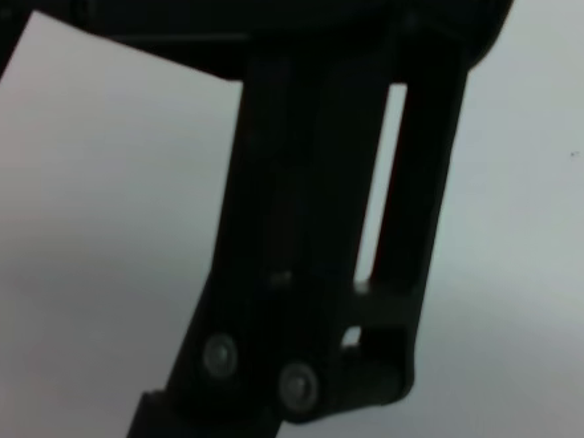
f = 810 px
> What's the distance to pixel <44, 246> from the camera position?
Around 0.245 m
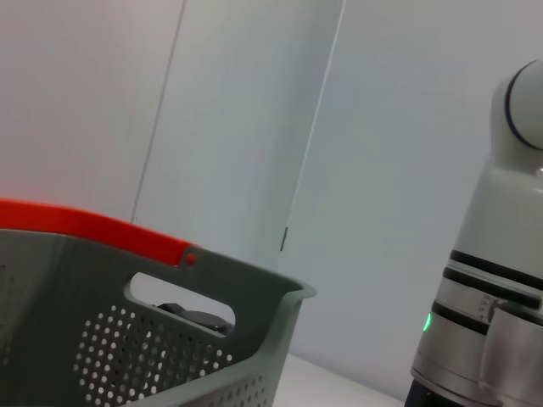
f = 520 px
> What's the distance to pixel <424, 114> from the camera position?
Around 0.845 m
